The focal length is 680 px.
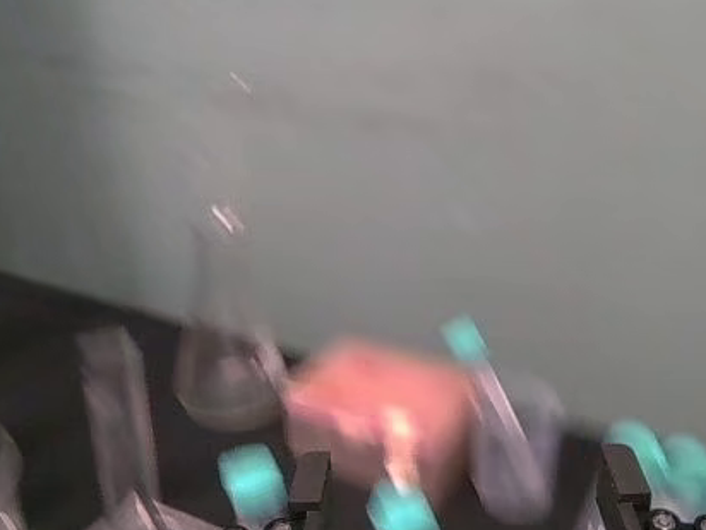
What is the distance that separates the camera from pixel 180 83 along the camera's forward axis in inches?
37.03

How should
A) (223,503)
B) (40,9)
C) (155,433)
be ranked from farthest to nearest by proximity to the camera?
(40,9)
(155,433)
(223,503)

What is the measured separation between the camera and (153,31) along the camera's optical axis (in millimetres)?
936

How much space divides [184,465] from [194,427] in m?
0.040

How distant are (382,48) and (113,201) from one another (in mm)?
545

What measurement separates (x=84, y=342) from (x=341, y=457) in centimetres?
29.8

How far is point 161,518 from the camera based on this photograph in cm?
45.8

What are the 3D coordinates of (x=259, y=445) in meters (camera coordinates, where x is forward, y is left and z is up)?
(0.520, 0.068, -0.134)

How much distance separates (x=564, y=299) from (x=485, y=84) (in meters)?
0.258

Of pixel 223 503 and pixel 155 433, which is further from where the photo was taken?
pixel 155 433

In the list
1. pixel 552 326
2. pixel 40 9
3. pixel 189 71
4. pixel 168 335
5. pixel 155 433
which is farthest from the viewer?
pixel 40 9

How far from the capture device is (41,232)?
3.998ft

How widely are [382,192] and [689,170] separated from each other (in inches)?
14.02

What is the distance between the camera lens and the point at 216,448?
515mm

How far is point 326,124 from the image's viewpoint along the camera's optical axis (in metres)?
0.840

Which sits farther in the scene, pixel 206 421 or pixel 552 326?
pixel 552 326

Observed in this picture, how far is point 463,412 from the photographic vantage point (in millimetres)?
491

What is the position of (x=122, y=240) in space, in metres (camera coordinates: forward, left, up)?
(1.120, 0.366, 0.040)

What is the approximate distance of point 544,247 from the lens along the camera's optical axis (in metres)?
0.745

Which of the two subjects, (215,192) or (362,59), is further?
(215,192)

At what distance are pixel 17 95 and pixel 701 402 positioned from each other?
1094 millimetres

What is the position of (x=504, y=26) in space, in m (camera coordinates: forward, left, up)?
(0.682, -0.159, 0.250)

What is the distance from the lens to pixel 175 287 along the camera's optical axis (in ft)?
3.586
